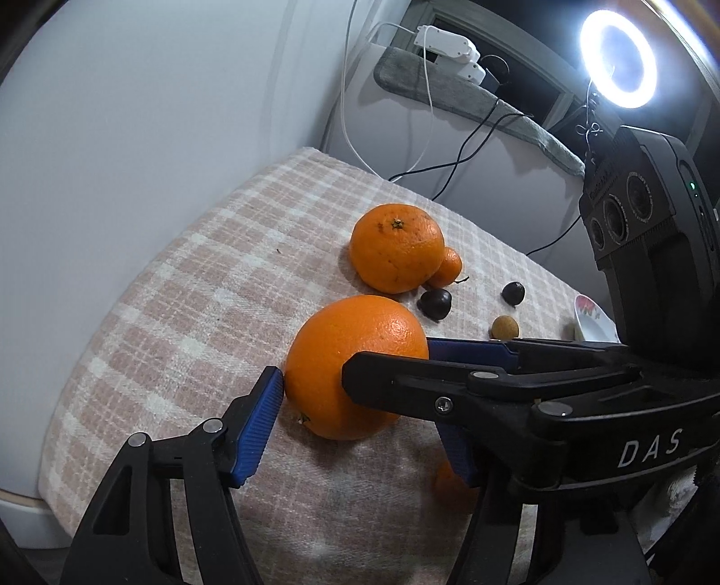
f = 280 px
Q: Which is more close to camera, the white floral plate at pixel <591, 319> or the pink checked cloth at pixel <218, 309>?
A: The pink checked cloth.
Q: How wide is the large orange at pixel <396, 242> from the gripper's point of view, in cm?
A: 6.9 centimetres.
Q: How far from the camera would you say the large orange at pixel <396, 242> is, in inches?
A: 7.2 inches.
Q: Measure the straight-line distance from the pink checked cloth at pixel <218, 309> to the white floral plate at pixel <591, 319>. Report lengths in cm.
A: 45.9 centimetres.
